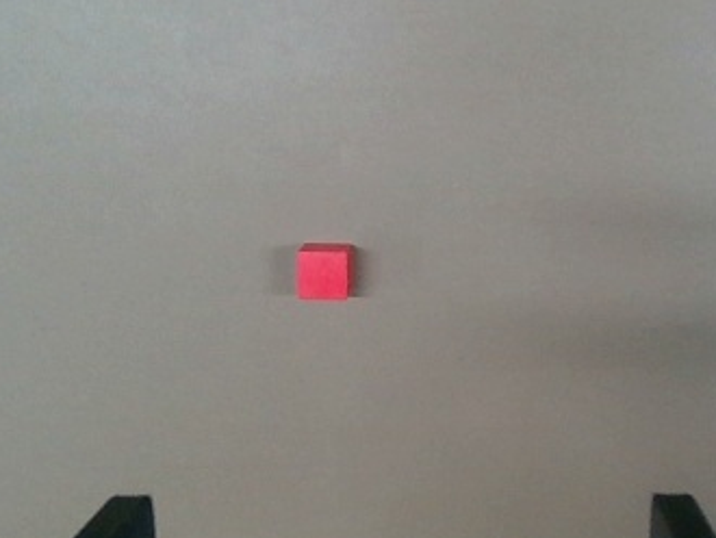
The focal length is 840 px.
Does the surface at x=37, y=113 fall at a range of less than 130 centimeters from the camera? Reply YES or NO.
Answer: YES
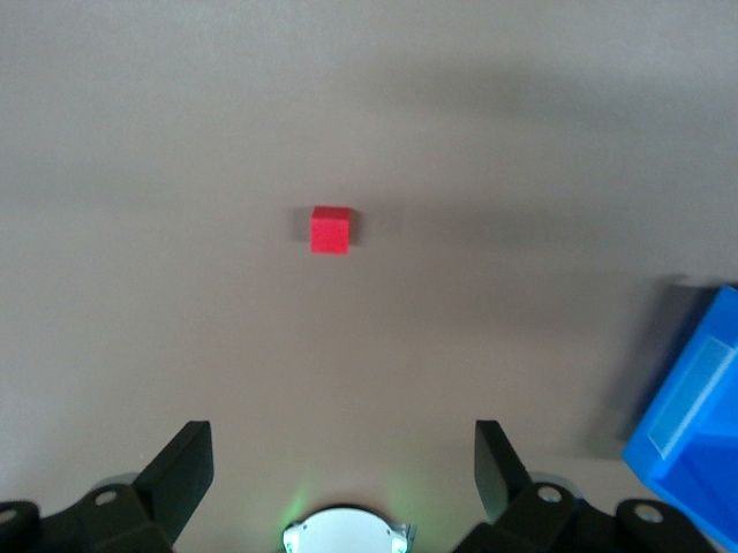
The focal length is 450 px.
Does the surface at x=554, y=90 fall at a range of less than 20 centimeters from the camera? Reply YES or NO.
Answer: NO
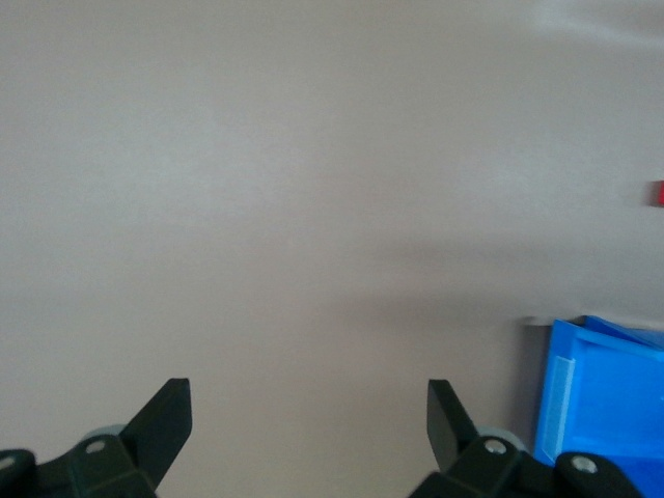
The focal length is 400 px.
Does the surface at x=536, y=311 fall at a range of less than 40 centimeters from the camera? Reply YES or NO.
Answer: NO
